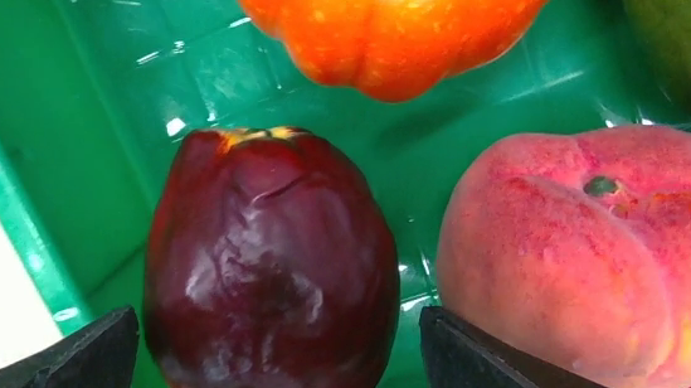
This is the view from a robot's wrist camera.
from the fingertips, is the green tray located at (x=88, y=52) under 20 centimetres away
Yep
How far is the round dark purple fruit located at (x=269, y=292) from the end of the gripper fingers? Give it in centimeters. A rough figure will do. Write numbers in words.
Three centimetres
